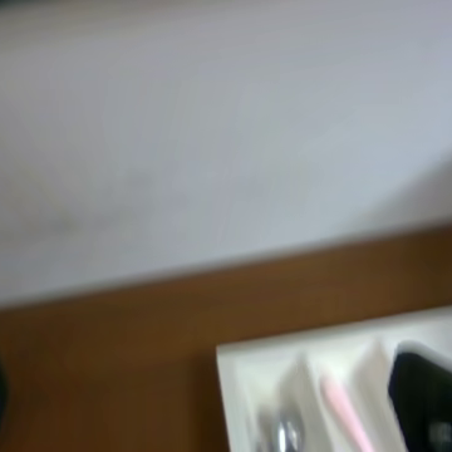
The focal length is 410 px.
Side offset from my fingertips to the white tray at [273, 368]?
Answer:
About 7.8 cm right, I think.
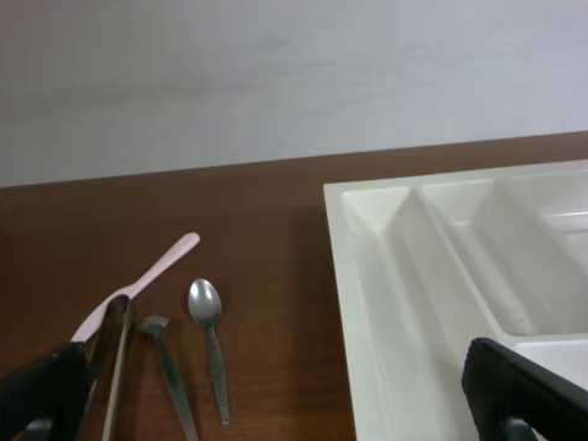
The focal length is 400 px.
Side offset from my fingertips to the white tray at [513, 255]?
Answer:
About 21.3 cm right, I think.
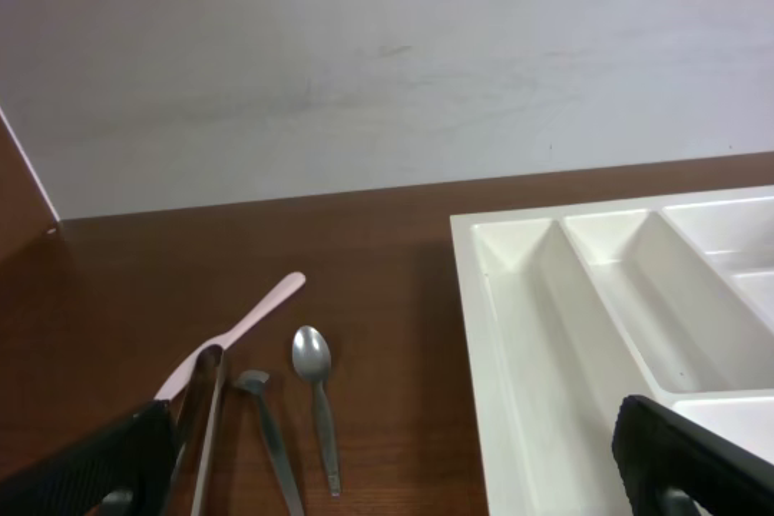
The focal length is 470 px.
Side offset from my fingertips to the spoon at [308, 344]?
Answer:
About 6.4 cm left, I think.
